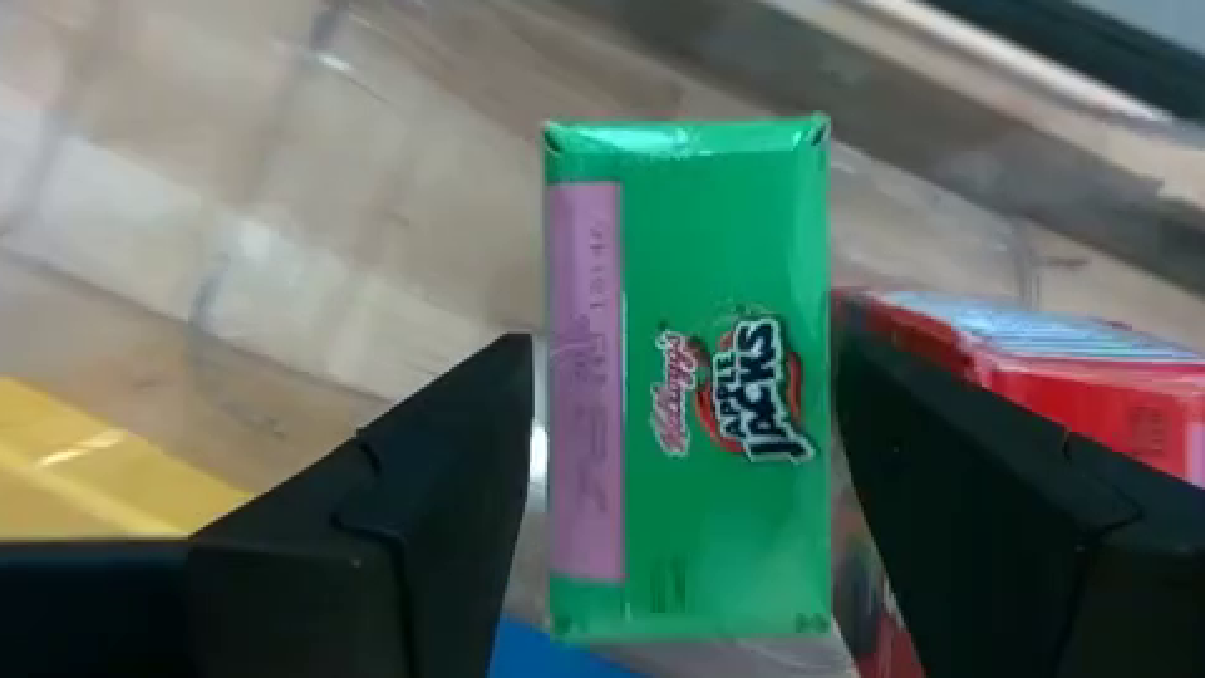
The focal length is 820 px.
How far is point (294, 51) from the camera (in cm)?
24.2
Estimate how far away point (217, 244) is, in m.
0.24
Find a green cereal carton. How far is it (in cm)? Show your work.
Location: (689, 257)
Opposite edges: (686, 125), (690, 637)
Apparent span = √((690 - 686)² + (637 - 125)²) = 512 px
Physical span ≈ 7.0 cm
Depth = focal length × physical span / apparent span = 820 × 7.0 / 512 = 11.2 cm
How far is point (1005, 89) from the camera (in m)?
0.23
